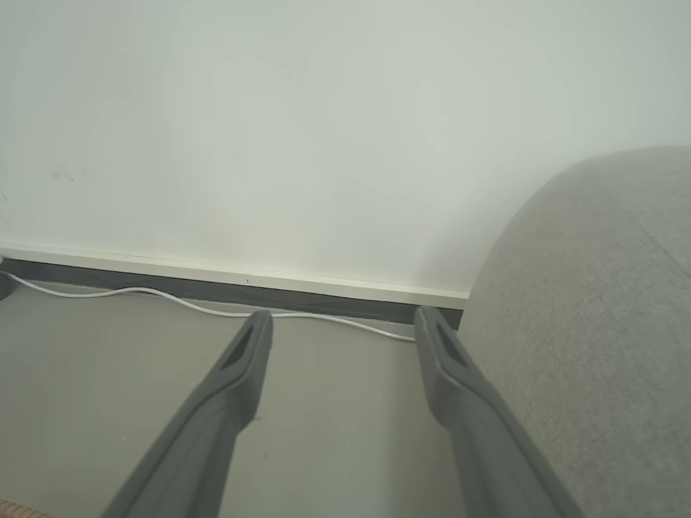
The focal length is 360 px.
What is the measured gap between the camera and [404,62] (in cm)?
37.0

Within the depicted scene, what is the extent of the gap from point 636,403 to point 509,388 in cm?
9.3

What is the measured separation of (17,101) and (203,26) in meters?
0.287

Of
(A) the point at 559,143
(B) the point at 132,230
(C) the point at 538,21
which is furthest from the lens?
(B) the point at 132,230

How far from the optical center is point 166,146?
18.06 inches

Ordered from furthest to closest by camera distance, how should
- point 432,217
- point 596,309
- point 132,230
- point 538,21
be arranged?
point 132,230 > point 432,217 > point 538,21 > point 596,309

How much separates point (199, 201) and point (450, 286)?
38.8 cm

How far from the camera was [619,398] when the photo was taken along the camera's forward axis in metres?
0.138

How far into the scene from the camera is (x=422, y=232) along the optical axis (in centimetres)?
48.7

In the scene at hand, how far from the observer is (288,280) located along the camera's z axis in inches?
22.05

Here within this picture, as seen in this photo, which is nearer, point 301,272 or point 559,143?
point 559,143

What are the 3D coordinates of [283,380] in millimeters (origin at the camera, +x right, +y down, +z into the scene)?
(-87, 170, 482)

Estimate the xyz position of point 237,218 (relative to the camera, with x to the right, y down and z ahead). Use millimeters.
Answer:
(-156, -58, 512)

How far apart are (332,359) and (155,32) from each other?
0.450 meters

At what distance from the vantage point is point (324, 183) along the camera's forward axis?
0.462m

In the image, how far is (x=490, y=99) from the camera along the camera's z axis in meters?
0.380

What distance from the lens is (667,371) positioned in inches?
4.98

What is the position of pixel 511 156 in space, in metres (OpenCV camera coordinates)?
(0.187, -0.116, 0.413)

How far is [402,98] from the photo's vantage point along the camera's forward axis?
0.391 m

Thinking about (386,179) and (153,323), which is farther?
(153,323)

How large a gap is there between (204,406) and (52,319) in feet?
2.199

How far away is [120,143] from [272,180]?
0.205m

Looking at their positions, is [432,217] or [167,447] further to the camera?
[432,217]
